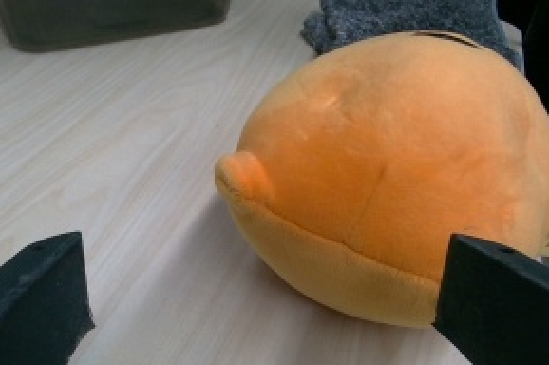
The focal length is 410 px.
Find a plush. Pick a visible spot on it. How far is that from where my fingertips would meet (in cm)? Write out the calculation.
Where the fingertips would meet: at (261, 251), depth: about 11.4 cm
Plush: at (394, 175), depth: about 13.1 cm
Forward = object depth - fingertip depth = 13.1 - 11.4 = 1.7 cm
Right of the fingertips: about 4.4 cm
Down from the fingertips: about -2.3 cm
Distance = sqrt(forward^2 + right^2 + down^2) = sqrt(1.7^2 + 4.4^2 + (-2.3)^2) = 5.2 cm
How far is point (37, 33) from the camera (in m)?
0.321
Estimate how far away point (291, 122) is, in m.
0.153
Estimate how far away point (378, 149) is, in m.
0.134
